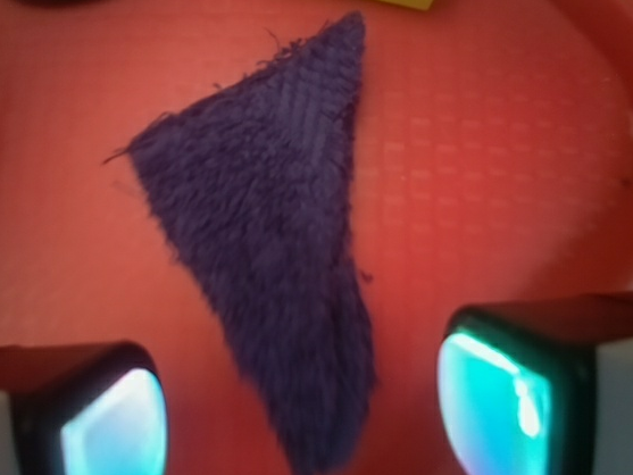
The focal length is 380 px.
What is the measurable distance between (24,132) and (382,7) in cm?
12.4

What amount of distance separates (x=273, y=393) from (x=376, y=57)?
0.106 metres

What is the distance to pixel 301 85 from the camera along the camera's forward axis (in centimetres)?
10.5

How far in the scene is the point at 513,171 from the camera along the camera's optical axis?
0.118m

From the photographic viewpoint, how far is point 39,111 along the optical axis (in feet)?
0.371

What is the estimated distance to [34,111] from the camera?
0.371ft

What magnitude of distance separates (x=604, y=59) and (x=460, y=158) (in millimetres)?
68

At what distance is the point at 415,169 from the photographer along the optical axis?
0.383 feet

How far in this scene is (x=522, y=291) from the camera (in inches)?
4.55

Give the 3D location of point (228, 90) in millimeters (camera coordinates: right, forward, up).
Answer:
(-25, 104, 42)

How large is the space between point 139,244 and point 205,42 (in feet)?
0.223

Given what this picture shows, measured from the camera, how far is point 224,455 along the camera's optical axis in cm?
10.8

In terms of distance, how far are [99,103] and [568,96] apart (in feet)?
0.509

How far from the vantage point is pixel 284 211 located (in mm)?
101

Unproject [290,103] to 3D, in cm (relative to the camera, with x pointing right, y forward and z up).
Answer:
(-0.7, 10.4, 3.7)

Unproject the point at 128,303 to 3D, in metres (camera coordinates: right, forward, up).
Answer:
(-0.057, 0.111, -0.020)

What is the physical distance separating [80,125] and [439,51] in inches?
4.67

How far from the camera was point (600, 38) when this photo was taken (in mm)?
121
